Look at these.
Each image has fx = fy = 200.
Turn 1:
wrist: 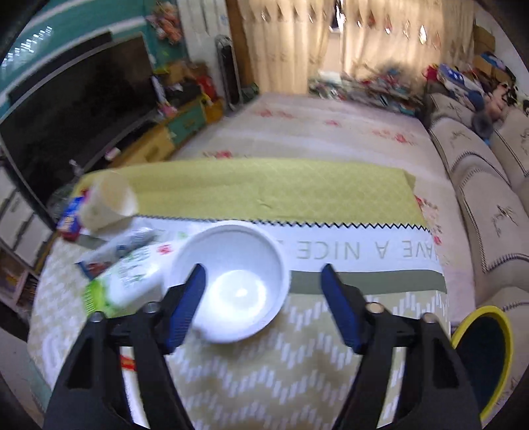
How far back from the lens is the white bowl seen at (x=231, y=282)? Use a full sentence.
The white bowl seen at (x=231, y=282) is at a depth of 6 in.

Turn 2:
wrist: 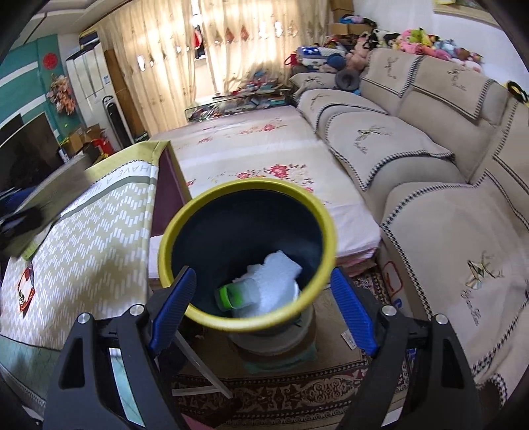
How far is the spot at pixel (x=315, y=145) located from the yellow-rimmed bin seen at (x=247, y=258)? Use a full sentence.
Measured in 3D, the distance from the spot at pixel (x=315, y=145) to the yellow-rimmed bin seen at (x=247, y=258) is 47 in.

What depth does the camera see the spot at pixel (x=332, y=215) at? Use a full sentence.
The distance from the camera to the spot at pixel (x=332, y=215) is 34 in.

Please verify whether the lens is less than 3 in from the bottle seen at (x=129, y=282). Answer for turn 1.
Nope

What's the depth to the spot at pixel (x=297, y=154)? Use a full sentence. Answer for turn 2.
The range from the camera to the spot at pixel (x=297, y=154) is 51 in.

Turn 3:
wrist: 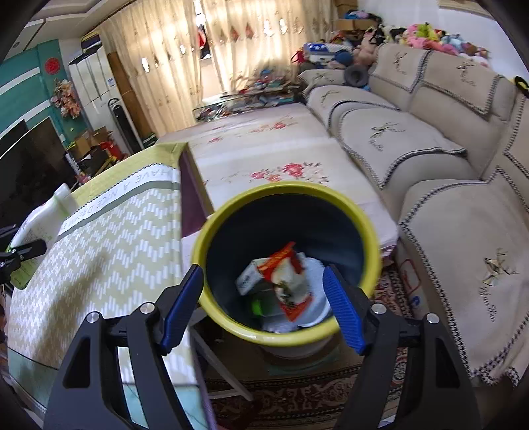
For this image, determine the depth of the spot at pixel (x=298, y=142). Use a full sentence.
Along the camera's viewing axis, the spot at pixel (x=298, y=142) is 55 in out.

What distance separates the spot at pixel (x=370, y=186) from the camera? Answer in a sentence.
The distance between the camera and the spot at pixel (x=370, y=186) comes out to 37 in.

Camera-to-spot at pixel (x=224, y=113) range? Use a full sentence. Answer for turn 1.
Looking through the camera, the spot at pixel (x=224, y=113) is about 83 in away.

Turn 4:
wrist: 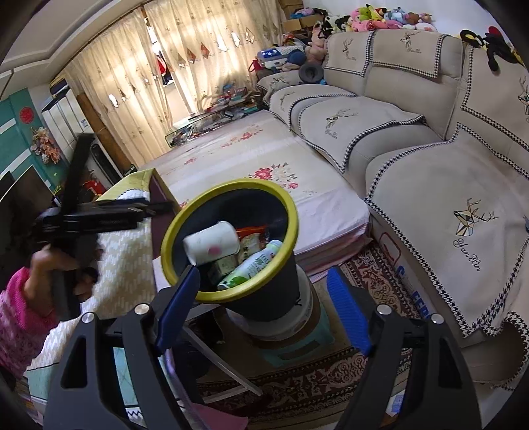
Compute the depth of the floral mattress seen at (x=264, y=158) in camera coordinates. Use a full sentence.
The floral mattress seen at (x=264, y=158) is at a depth of 54 in.

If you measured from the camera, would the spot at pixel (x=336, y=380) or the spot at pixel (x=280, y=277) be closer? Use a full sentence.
Between the spot at pixel (x=336, y=380) and the spot at pixel (x=280, y=277), the one that comes first in depth is the spot at pixel (x=280, y=277).

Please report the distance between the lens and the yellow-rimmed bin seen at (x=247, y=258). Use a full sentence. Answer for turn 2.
Relative to the camera, the yellow-rimmed bin seen at (x=247, y=258) sits at a depth of 17 in.

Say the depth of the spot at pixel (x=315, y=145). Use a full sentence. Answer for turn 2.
Along the camera's viewing axis, the spot at pixel (x=315, y=145) is 53 in out.

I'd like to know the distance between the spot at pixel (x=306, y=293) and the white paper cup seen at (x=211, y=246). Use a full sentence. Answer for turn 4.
The distance from the spot at pixel (x=306, y=293) to the white paper cup seen at (x=211, y=246) is 10 in.

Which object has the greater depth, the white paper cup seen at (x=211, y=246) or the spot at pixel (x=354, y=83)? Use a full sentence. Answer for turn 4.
Of the white paper cup seen at (x=211, y=246) and the spot at pixel (x=354, y=83), the one with the larger depth is the spot at pixel (x=354, y=83).

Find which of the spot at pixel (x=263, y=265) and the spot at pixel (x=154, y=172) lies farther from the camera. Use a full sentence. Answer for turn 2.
From the camera's viewpoint, the farther of the spot at pixel (x=263, y=265) and the spot at pixel (x=154, y=172) is the spot at pixel (x=263, y=265).

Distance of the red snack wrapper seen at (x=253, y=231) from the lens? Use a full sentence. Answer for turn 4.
The distance between the camera and the red snack wrapper seen at (x=253, y=231) comes out to 16 in.

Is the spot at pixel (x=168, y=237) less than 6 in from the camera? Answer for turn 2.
Nope

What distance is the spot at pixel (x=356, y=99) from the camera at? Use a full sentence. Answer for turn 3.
The distance from the camera to the spot at pixel (x=356, y=99) is 45 in.

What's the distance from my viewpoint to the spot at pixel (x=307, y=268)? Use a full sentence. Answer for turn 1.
The estimated depth of the spot at pixel (x=307, y=268) from the camera is 7 in.

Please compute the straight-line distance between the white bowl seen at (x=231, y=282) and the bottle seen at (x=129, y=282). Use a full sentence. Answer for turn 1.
The direct distance between the white bowl seen at (x=231, y=282) and the bottle seen at (x=129, y=282) works out to 4 in.

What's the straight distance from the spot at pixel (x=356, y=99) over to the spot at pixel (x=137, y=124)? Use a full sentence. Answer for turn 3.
Taking depth into account, the spot at pixel (x=356, y=99) and the spot at pixel (x=137, y=124) are 101 in apart.

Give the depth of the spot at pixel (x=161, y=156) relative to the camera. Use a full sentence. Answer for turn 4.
The camera sees the spot at pixel (x=161, y=156) at a depth of 92 in.

